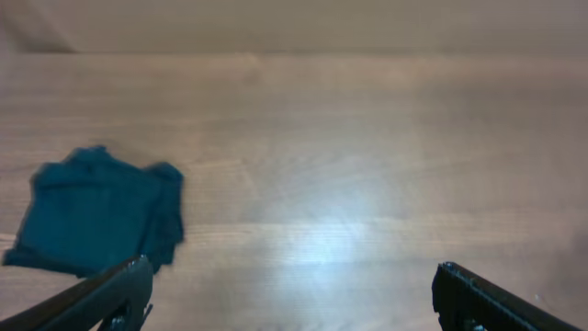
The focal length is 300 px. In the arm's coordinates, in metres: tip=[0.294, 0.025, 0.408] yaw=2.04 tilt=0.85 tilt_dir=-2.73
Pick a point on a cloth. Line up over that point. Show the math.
Cloth: at (103, 217)
Where the gripper would land: (276, 284)
Gap right in the image ≈ -0.256 m
Gap up in the image ≈ 0.086 m
Image right, in the arm's axes = (cos(yaw), sin(yaw)) = (cos(2.04), sin(2.04)) = (-0.452, 0.892)
Image up, in the arm's axes = (-sin(yaw), cos(yaw)) = (-0.892, -0.452)
Move = gap right × image right + gap up × image up = -0.256 × (-0.452, 0.892) + 0.086 × (-0.892, -0.452) = (0.039, -0.267) m
New position = tip + move = (0.294, 0.025) + (0.039, -0.267) = (0.333, -0.242) m
Distance to move = √(0.039² + (-0.267)²) = 0.270 m
Lined up before moving (within 0.02 m)? 0.270 ≥ 0.02, so no
